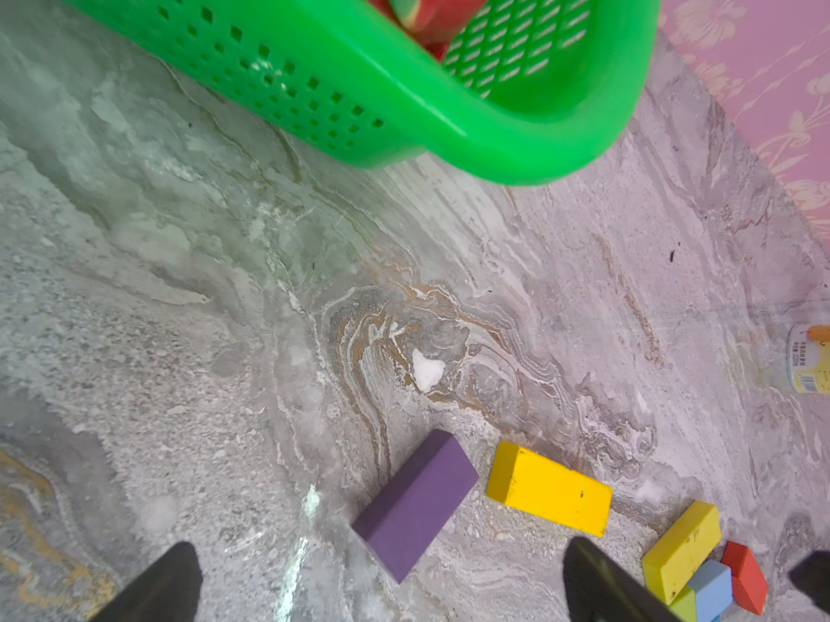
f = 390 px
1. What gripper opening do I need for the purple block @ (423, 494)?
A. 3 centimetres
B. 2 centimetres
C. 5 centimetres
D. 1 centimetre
A
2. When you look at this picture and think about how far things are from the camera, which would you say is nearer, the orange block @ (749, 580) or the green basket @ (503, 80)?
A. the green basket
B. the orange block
A
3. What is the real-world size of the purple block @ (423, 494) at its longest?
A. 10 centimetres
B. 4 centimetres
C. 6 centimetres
C
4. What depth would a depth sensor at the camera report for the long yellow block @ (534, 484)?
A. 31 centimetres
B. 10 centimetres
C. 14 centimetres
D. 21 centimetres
D
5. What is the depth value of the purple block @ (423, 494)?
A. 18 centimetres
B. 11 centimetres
A
